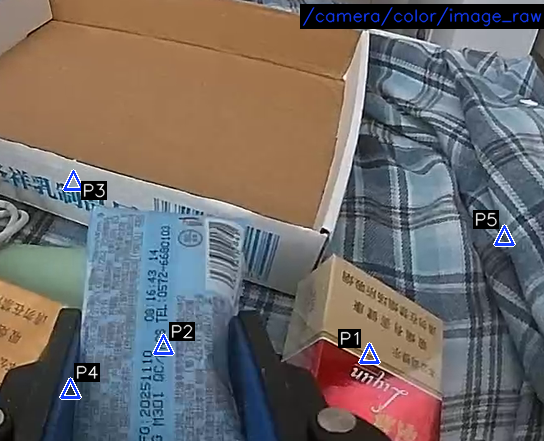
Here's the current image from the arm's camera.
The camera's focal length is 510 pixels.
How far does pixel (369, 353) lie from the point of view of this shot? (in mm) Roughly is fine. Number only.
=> 152
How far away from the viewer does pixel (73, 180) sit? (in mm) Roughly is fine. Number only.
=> 183
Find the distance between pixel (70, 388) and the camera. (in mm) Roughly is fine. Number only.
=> 89
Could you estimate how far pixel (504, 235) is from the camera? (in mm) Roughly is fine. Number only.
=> 213
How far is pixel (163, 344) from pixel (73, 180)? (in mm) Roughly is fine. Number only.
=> 107
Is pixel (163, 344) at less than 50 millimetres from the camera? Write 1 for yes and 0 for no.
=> 0
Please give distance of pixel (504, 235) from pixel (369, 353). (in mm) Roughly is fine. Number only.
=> 103
